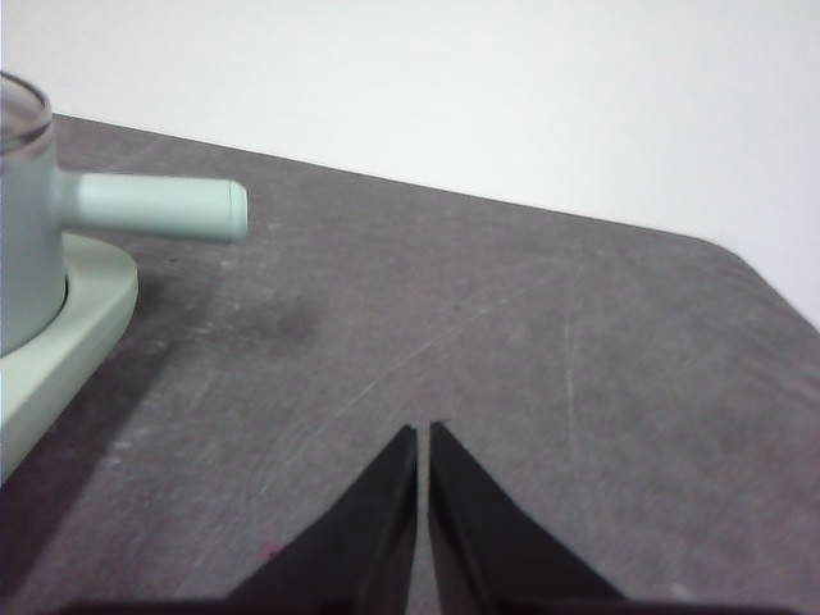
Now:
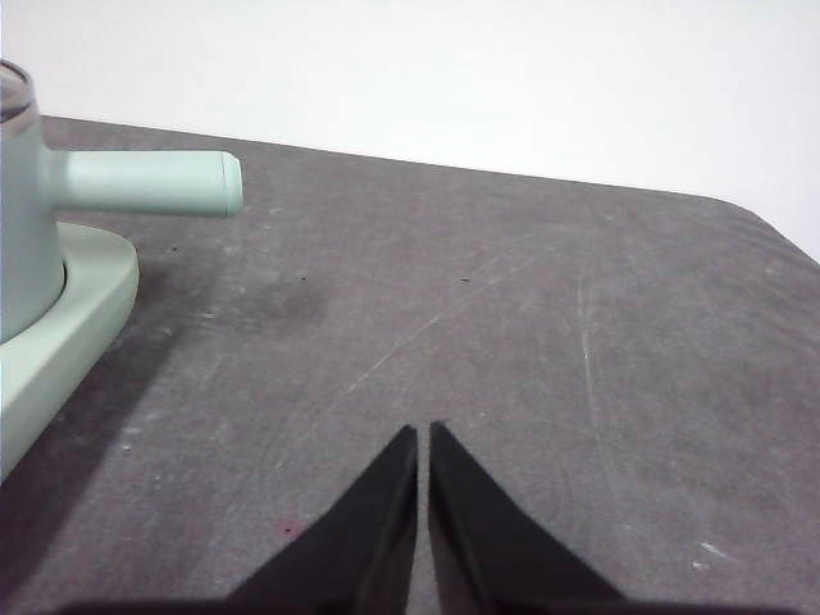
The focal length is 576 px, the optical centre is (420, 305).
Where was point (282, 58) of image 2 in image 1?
[289, 74]
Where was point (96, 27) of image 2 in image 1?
[107, 31]
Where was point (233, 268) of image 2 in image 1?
[230, 283]
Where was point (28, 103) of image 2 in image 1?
[46, 124]
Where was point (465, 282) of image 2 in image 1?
[456, 310]
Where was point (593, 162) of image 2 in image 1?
[587, 196]
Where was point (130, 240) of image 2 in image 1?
[129, 251]
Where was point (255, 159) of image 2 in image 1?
[255, 171]
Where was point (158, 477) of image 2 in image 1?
[146, 494]
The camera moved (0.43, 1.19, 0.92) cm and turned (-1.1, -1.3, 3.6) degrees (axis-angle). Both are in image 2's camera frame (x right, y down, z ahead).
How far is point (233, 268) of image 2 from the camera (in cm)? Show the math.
Same point in image 1: (230, 283)
Lens distortion: small
Corrected for the turn = (230, 283) rotated by (1.1, 1.3, -3.6) degrees = (243, 284)
Disparity in y = 284 - 268 = 16 px
Pixels from centre = 284 - 305 = -21 px
Depth = (focal length * move down - pixels from centre * move ahead) / disparity = (576 * 1.19 - (-21) * 0.92) / 16 = (685.44 - (-19.32)) / 16 = 704.76 / 16 = 44.0 cm
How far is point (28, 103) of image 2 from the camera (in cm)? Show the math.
Same point in image 1: (46, 124)
Lens distortion: small
Corrected for the turn = (46, 124) rotated by (1.1, 1.3, -3.6) degrees = (51, 138)
Disparity in y = 138 - 103 = 35 px
Pixels from centre = 138 - 305 = -167 px
Depth = (focal length * move down - pixels from centre * move ahead) / disparity = (576 * 1.19 - (-167) * 0.92) / 35 = (685.44 - (-153.64)) / 35 = 839.08 / 35 = 24.0 cm
